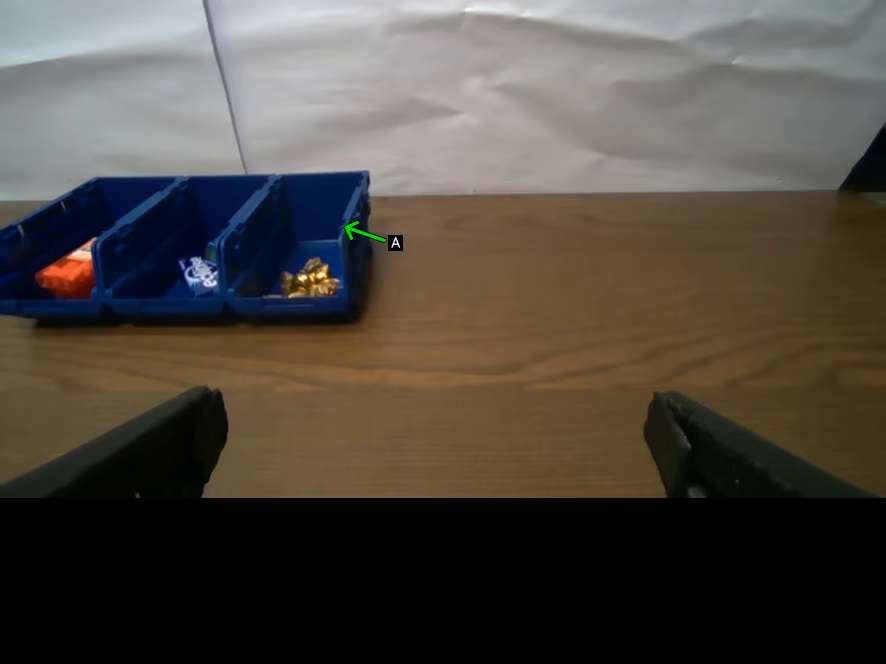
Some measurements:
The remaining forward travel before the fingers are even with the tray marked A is 0.26 meters.
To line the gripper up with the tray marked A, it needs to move 0.08 meters to the left.
